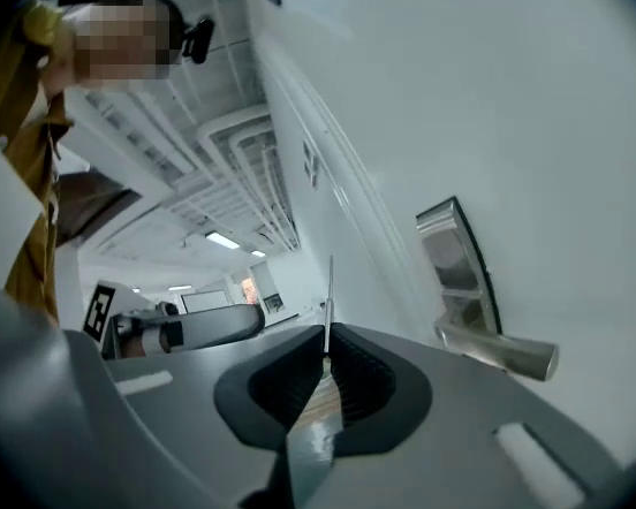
Does point x=303, y=86 lie farther from the camera than the lock plate at x=459, y=263? Return a boolean. -> True
Please tell me whether point x=239, y=157 or point x=396, y=271 is farther from the camera. -> Point x=239, y=157
Could you figure out which of point x=472, y=235 and point x=468, y=166 is farther away? -> Point x=472, y=235
What distance separates point x=437, y=112 from the camera? -> About 111mm
